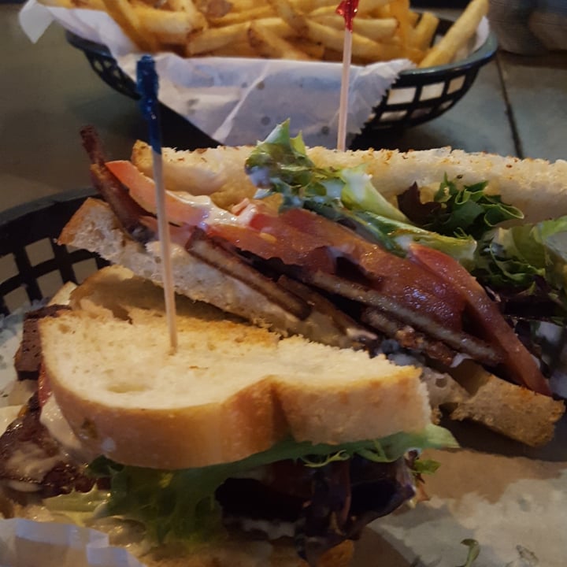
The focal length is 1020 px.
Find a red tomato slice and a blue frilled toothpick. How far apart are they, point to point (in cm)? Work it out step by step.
Red tomato slice: at (485, 316), depth ≈ 32.0 cm
Blue frilled toothpick: at (162, 220), depth ≈ 26.1 cm
Difference across the image ≈ 9.8 cm
Depth difference = 32.0 - 26.1 = 5.9 cm
Distance = sqrt(difference across the image^2 + depth difference^2) = sqrt(9.8^2 + 5.9^2) = 11.4 cm
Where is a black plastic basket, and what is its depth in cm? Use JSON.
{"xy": [384, 109], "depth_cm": 46.7}
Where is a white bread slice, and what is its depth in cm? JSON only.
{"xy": [210, 383], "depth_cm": 27.3}
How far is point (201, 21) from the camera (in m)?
0.46
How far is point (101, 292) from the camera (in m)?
0.34
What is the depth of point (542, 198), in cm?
35.3
